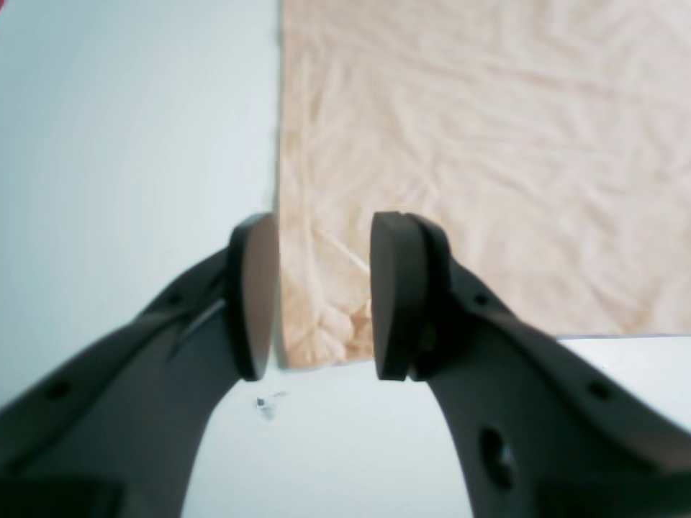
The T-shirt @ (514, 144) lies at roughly 32cm from the camera.
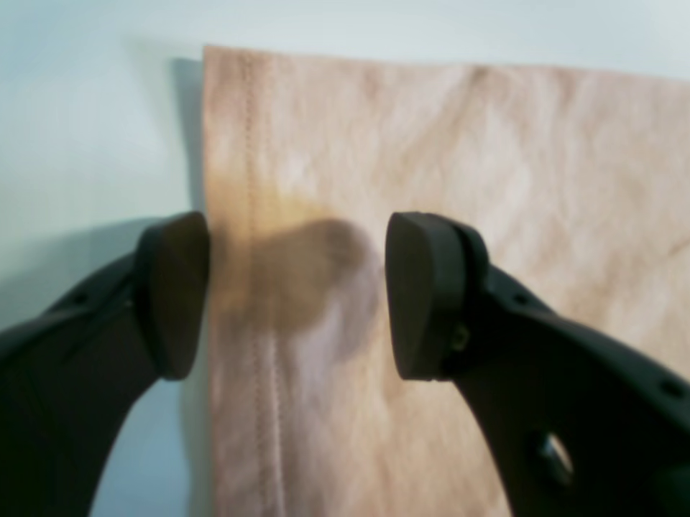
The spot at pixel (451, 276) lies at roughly 8cm from the camera.
